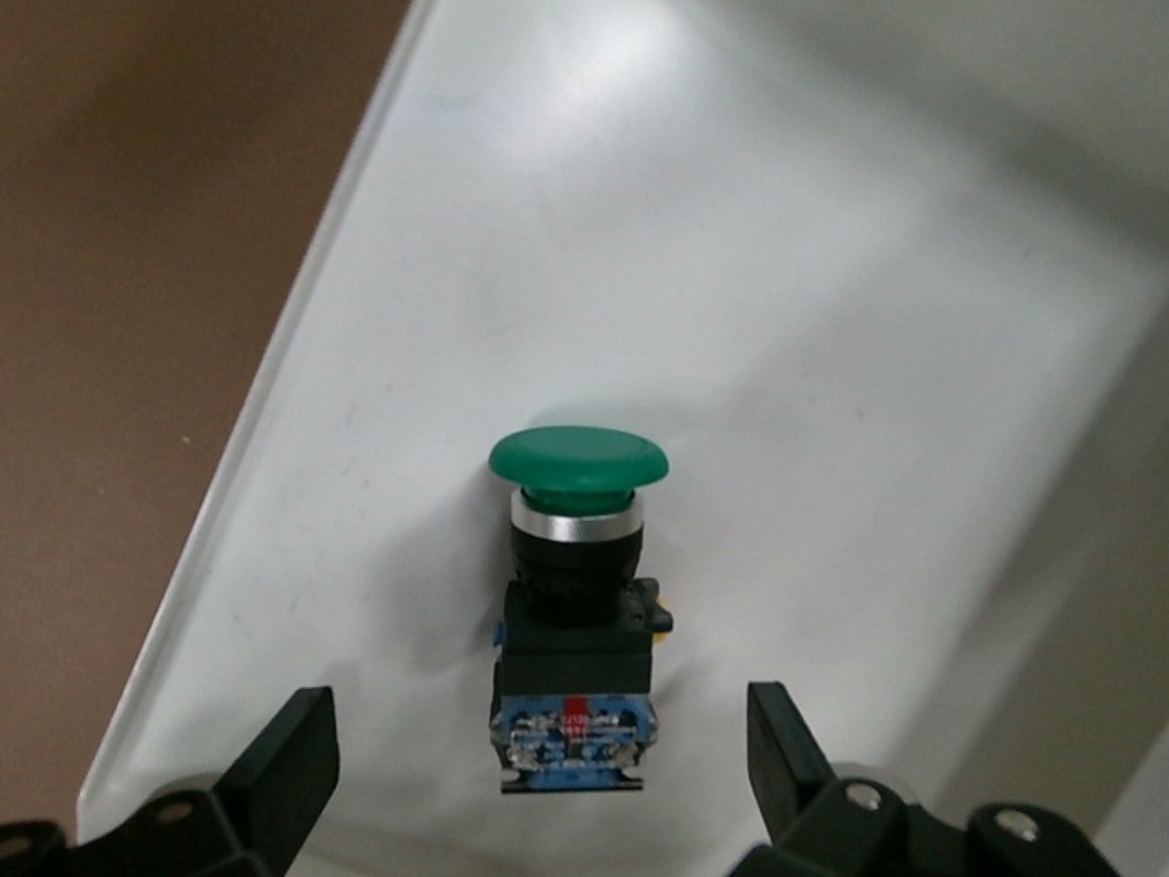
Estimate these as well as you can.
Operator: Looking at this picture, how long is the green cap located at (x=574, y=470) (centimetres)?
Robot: Estimated 3.7 cm.
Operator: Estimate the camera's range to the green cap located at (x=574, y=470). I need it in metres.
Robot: I'd estimate 0.147 m.
